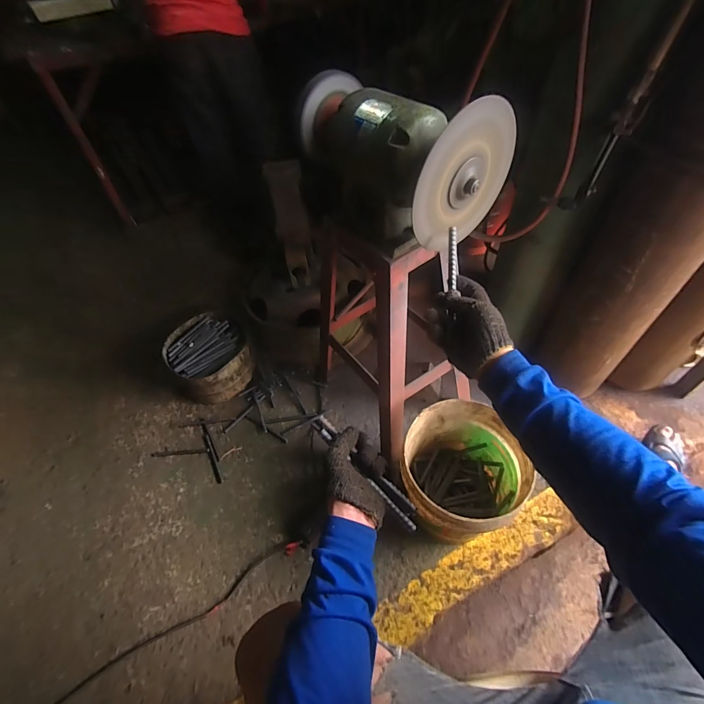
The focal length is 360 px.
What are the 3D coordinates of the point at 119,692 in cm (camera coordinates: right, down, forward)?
(-54.3, 79.3, 83.8)

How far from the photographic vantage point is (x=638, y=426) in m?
1.172

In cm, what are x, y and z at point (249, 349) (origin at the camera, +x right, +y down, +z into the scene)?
(-37.2, -1.1, 130.1)

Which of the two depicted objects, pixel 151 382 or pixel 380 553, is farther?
pixel 151 382

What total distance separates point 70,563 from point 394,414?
3.331 feet

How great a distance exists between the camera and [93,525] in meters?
1.066

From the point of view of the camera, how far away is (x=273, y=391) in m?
1.313

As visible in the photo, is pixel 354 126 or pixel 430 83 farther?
pixel 430 83

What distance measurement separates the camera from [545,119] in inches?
31.95

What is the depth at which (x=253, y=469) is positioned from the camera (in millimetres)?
1158

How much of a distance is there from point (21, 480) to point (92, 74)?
202.1cm

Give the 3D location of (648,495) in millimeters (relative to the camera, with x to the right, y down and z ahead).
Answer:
(281, 136, 341)

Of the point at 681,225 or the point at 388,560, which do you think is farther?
the point at 388,560

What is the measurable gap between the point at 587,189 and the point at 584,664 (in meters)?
0.876

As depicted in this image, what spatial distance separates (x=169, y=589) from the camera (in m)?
0.961

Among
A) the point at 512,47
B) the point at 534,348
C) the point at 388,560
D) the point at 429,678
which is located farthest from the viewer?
the point at 512,47

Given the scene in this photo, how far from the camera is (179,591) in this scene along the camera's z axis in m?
0.960

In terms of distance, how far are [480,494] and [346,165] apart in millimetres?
892

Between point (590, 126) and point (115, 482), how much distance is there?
156.4 centimetres

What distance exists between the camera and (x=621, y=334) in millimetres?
976

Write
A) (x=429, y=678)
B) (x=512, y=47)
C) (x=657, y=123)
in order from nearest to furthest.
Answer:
(x=429, y=678)
(x=657, y=123)
(x=512, y=47)

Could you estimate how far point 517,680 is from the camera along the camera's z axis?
54.3cm

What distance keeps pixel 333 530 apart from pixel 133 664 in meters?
0.864
